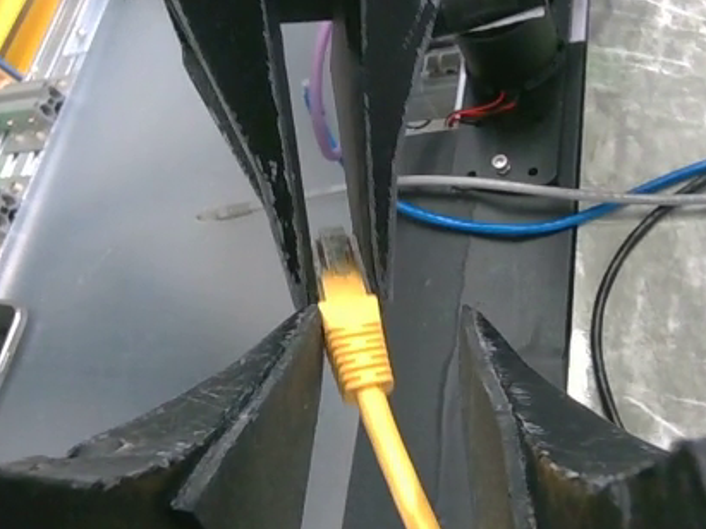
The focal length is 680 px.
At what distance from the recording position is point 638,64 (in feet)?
1.38

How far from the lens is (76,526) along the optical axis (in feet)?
0.17

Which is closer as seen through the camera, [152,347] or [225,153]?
[152,347]

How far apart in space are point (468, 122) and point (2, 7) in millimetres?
2145

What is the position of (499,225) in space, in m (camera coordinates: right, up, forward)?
(0.090, 0.024, 0.409)

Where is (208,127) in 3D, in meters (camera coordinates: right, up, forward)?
(-0.120, 0.115, 0.577)

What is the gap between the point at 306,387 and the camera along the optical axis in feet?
0.42

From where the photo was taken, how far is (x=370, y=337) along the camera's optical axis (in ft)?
0.48

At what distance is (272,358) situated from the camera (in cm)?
11.1

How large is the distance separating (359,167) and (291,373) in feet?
0.17

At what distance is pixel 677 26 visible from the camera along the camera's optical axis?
1.375 feet

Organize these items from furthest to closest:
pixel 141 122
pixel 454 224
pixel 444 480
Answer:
pixel 141 122 → pixel 454 224 → pixel 444 480

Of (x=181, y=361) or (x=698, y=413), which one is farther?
(x=181, y=361)

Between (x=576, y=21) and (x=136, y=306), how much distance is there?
1.263ft

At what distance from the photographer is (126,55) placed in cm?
67.8

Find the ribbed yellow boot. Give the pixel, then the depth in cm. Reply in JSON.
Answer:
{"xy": [354, 330], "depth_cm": 14.7}

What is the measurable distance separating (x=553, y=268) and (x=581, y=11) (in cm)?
19.9

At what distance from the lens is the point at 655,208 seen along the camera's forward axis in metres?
0.38

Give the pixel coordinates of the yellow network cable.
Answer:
(409, 519)
